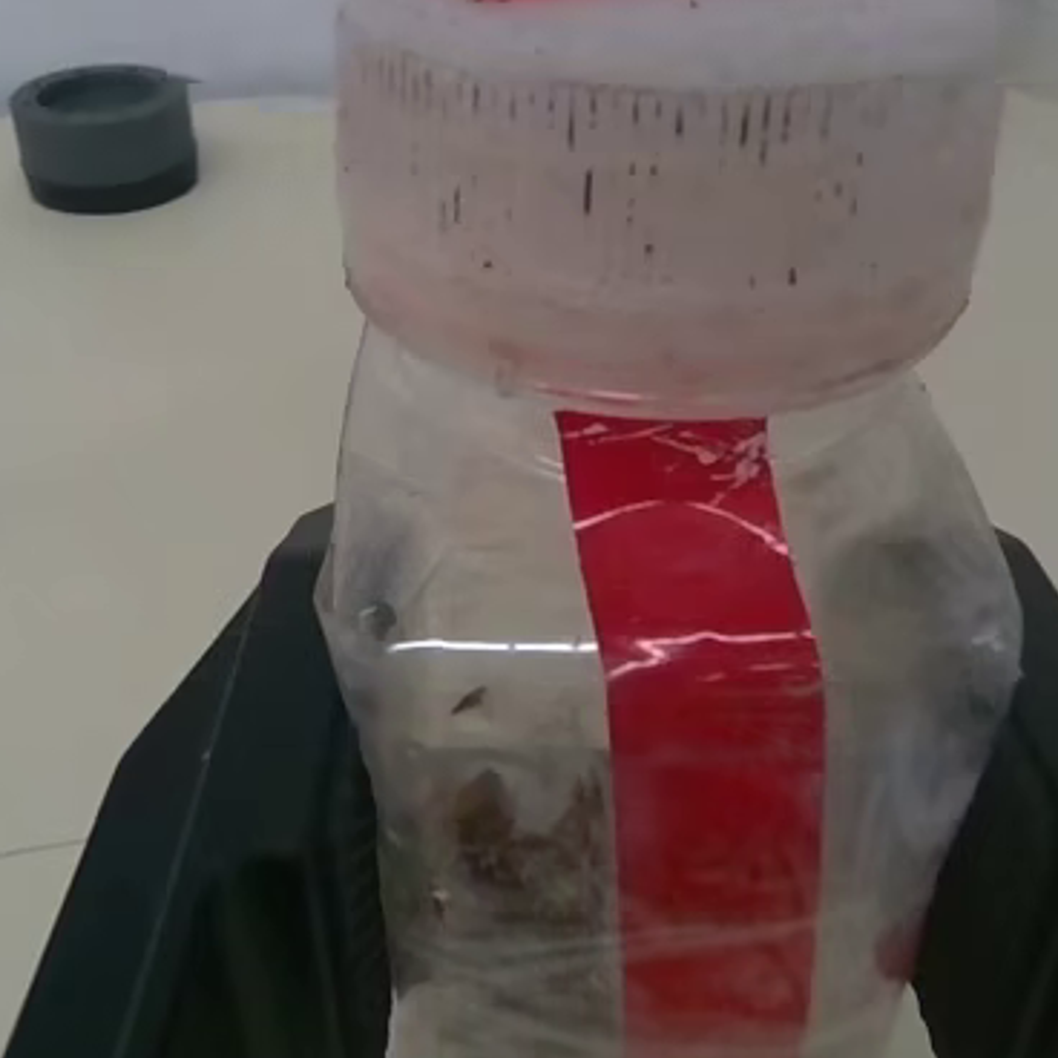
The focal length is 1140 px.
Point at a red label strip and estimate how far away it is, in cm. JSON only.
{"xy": [711, 656], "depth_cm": 5.9}
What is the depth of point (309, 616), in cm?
7.1
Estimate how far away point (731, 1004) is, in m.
0.067
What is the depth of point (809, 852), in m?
0.062
